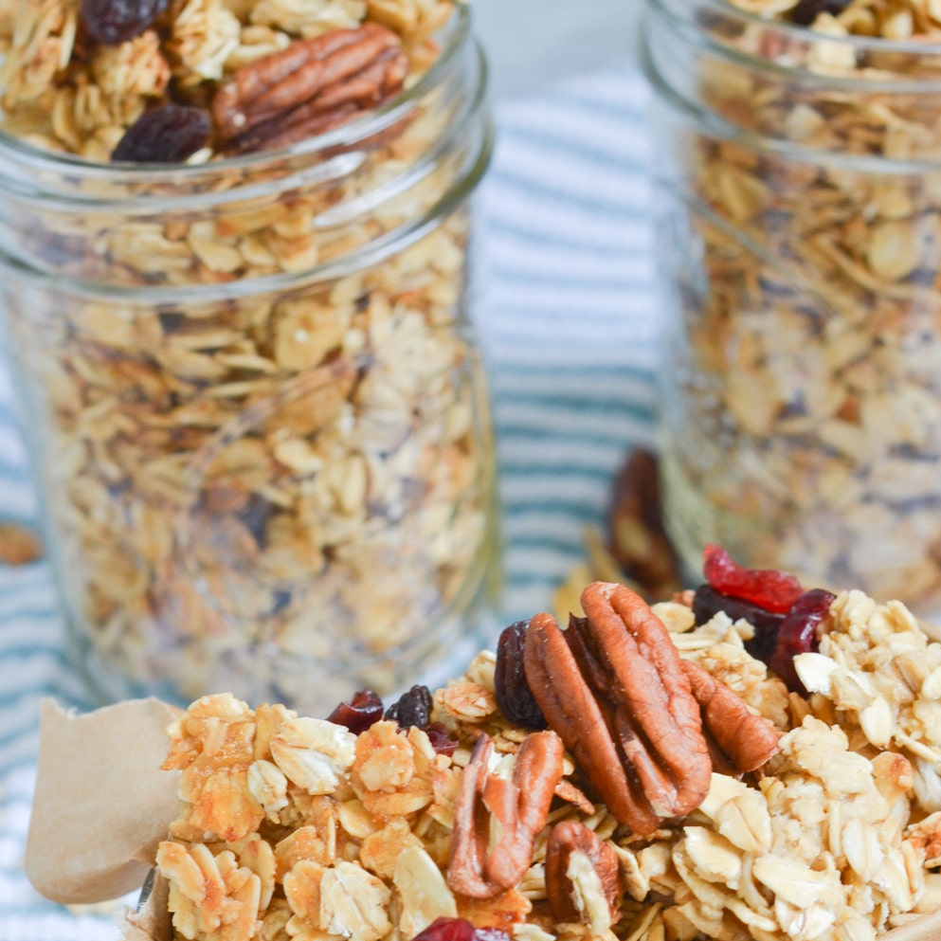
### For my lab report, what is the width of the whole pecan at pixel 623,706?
roughly 18 millimetres

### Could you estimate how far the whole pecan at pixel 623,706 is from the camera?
roughly 409 millimetres

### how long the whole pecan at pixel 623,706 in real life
roughly 32 millimetres

